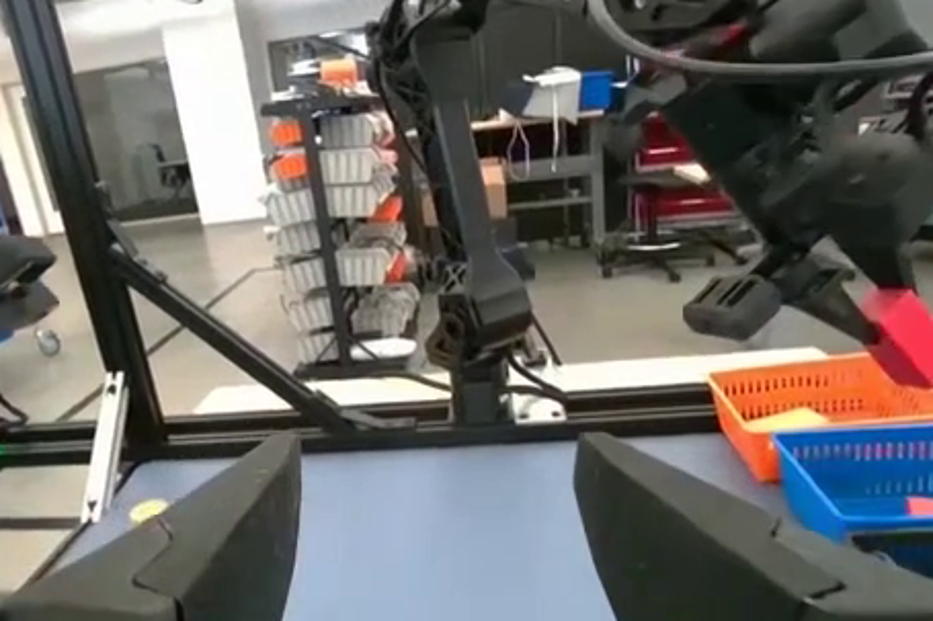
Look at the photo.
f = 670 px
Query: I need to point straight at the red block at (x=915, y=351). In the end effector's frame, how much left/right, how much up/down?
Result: Right: 32.8 cm; down: 9.2 cm.
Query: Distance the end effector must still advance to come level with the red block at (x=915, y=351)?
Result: Approx. 28.9 cm.
